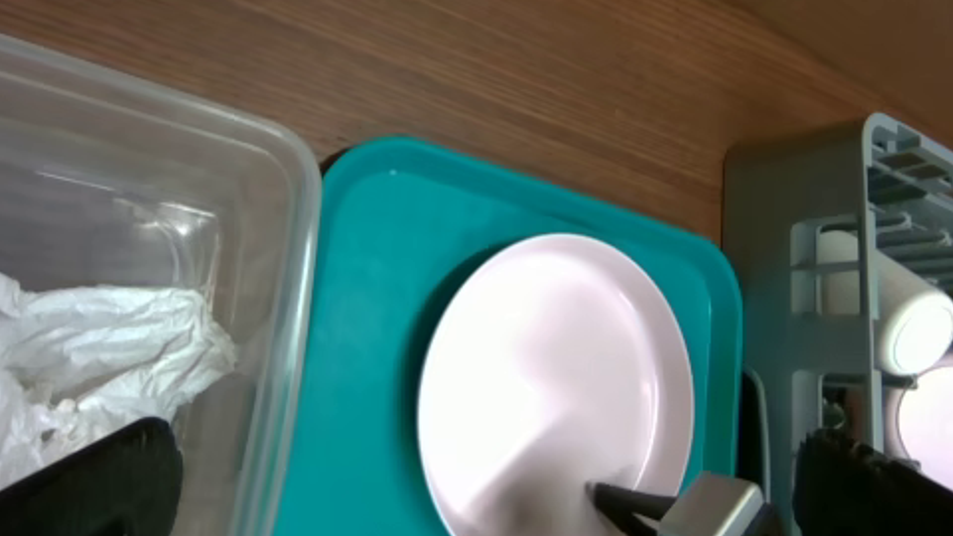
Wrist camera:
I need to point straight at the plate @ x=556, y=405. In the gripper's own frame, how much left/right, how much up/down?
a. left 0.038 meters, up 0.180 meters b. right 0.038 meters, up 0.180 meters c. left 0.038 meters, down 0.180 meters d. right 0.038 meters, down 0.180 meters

d

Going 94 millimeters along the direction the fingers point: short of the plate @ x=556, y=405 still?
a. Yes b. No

a

